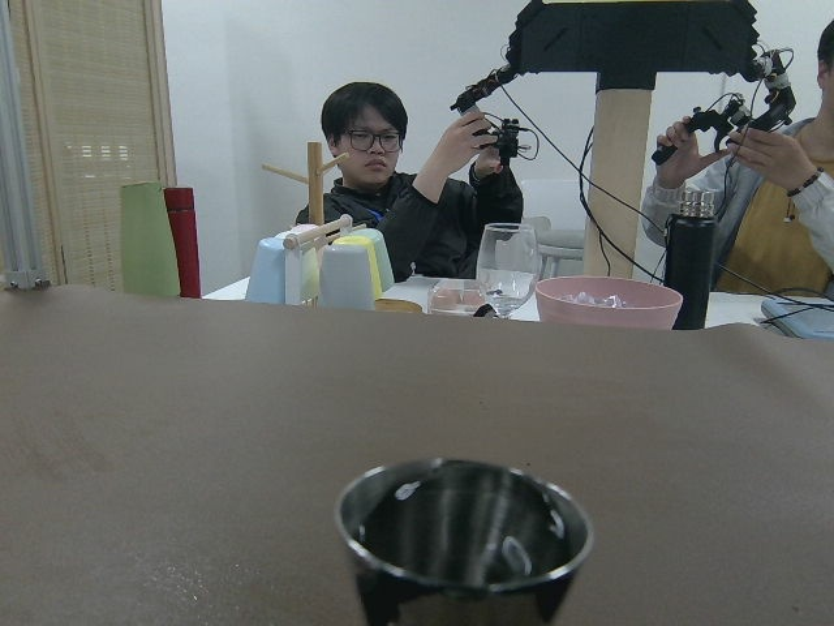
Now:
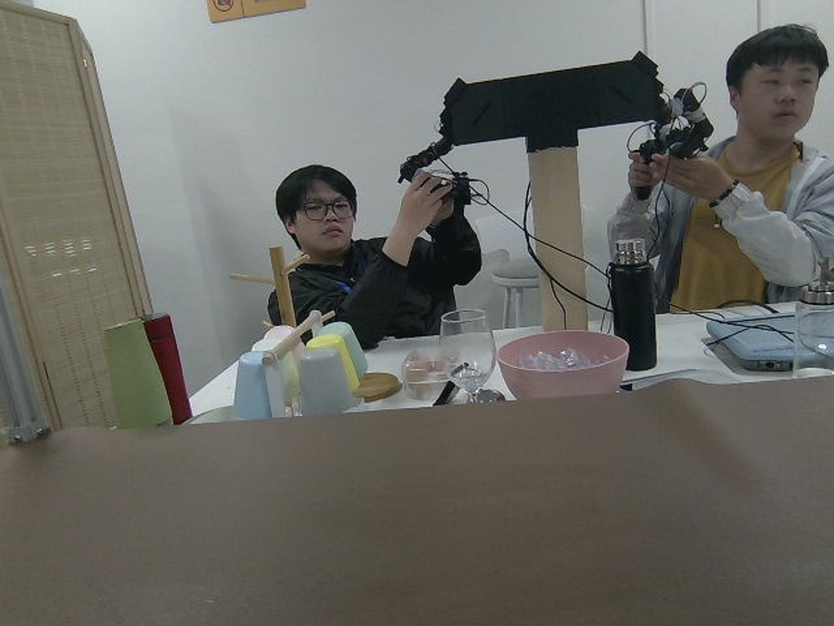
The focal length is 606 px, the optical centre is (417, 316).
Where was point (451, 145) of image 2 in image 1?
[515, 73]
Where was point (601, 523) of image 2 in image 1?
[650, 435]
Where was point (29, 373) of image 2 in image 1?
[35, 217]
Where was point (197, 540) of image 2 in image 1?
[183, 390]
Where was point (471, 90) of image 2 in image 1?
[547, 12]
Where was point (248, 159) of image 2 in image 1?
[298, 85]
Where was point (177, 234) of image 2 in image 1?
[216, 152]
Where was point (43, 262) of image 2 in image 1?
[75, 144]
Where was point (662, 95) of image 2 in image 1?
[755, 47]
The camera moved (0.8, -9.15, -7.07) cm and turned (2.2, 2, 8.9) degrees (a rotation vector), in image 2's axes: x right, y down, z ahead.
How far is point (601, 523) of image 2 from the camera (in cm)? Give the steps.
Same point in image 1: (650, 435)
Lens distortion: small
Corrected for the turn = (650, 435) rotated by (-2.2, -2, -8.9) degrees = (645, 422)
Disparity in y = 422 - 523 = -101 px
Pixels from centre = 422 - 316 = 106 px
Depth = (focal length · move down - pixels from centre · move ahead) / disparity = (606 · (-9.15) - 106 · (-7.07)) / (-101) = (-5544.9 - (-749.42)) / (-101) = -4795.48 / (-101) = 47.5 cm
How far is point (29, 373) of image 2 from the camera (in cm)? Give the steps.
Same point in image 1: (35, 217)
Lens distortion: small
Corrected for the turn = (35, 217) rotated by (-2.2, -2, -8.9) degrees = (-3, 302)
Disparity in y = 302 - 373 = -71 px
Pixels from centre = 302 - 316 = -14 px
Depth = (focal length · move down - pixels from centre · move ahead) / disparity = (606 · (-9.15) - (-14) · (-7.07)) / (-71) = (-5544.9 - 98.98) / (-71) = -5643.88 / (-71) = 79.5 cm
